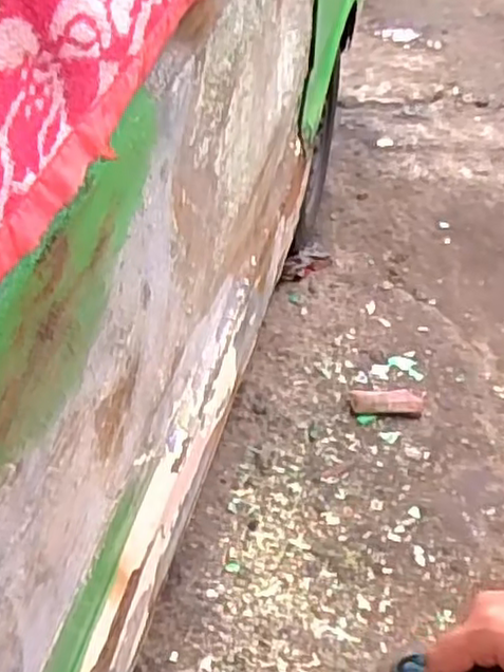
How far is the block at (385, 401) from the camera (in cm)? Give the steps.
Edge pixels: (347, 400), (424, 403)
Real size ≈ 16.0 cm
Size in pixels = √((424 - 347)² + (403 - 400)²) = 77 px
Focal length ≈ 730 px
Distance = focal length × real size / size in pixels = 730 × 16.0 / 77 = 151.7 cm
